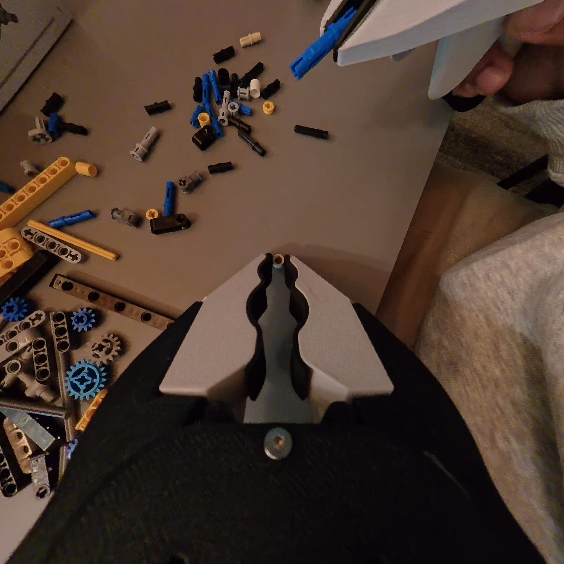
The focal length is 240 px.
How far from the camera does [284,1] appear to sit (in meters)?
0.186

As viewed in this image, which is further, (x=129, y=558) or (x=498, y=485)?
(x=498, y=485)

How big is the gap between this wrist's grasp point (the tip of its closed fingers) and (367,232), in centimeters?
6.2

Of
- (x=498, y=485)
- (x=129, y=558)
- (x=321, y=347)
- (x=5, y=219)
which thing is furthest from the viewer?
(x=5, y=219)

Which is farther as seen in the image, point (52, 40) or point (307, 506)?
point (52, 40)

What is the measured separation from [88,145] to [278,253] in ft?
0.481

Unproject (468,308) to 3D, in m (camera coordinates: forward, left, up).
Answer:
(0.144, -0.113, -0.016)

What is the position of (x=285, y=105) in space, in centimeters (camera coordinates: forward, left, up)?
(17.2, -0.2, 12.8)

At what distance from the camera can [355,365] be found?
0.071 metres

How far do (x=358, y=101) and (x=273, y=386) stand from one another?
210mm

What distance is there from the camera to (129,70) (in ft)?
0.552

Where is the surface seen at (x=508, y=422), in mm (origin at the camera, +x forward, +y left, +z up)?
(121, -116, -72)

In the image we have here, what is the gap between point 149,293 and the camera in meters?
0.146

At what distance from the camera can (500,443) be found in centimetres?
12.1

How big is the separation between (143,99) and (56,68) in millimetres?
63

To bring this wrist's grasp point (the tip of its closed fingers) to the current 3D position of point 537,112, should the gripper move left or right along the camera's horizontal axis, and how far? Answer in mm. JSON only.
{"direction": "right", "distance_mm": 152}

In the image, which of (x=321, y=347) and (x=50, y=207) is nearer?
(x=321, y=347)

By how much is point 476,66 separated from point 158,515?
213 mm

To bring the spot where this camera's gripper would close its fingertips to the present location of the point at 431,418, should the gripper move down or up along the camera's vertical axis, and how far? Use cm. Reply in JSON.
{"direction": "down", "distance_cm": 4.8}

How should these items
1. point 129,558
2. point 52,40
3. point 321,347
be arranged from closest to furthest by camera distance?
point 129,558 → point 321,347 → point 52,40

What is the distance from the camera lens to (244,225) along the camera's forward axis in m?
0.157

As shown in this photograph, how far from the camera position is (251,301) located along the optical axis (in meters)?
0.097

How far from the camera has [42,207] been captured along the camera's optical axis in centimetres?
14.9

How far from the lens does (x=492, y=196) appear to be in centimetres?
19.2

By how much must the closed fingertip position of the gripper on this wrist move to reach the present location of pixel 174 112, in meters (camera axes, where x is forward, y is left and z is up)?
(0.013, 0.075, 0.104)

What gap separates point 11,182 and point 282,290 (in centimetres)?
18.5

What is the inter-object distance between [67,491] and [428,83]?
28.4 centimetres
